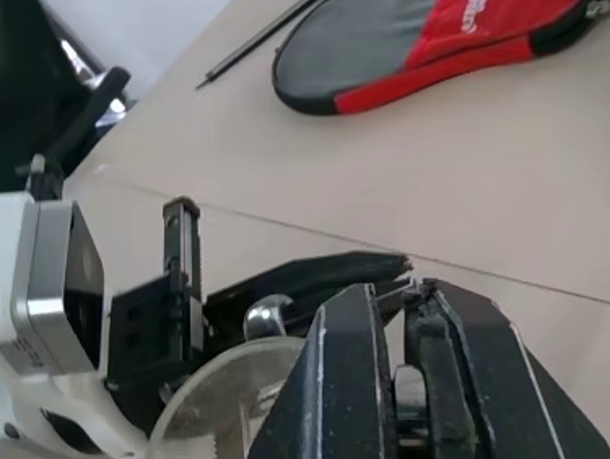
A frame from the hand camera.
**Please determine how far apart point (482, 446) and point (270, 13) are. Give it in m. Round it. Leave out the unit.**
0.70

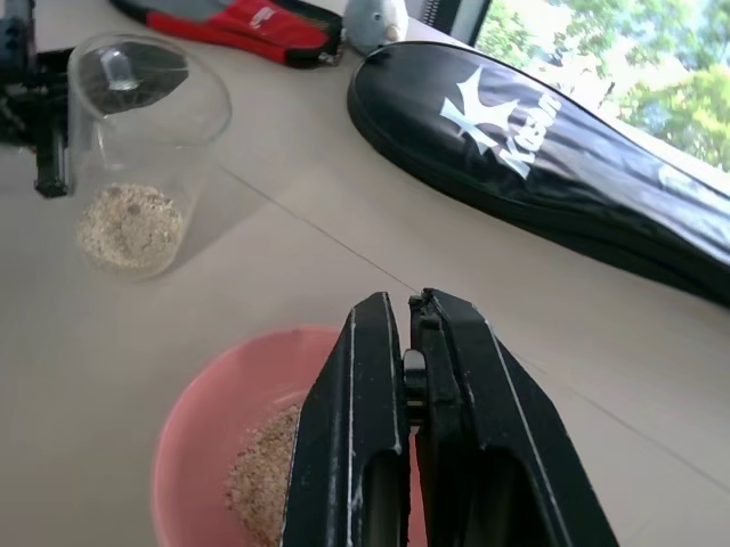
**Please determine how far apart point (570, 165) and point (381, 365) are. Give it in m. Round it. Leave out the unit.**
0.38

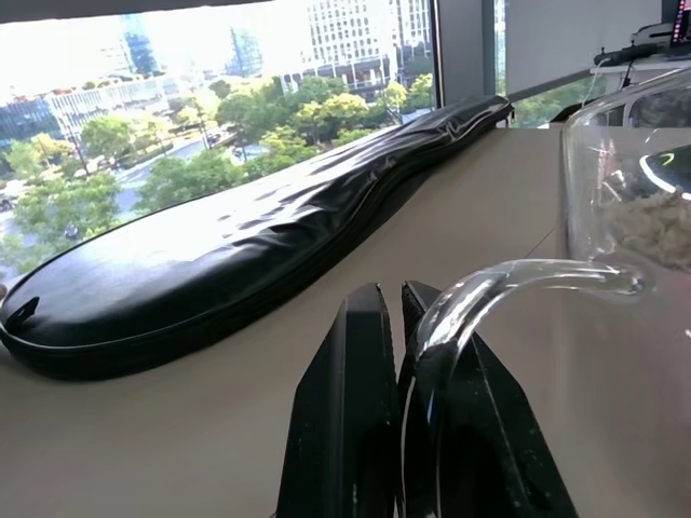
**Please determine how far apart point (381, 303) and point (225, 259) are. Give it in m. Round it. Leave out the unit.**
0.25

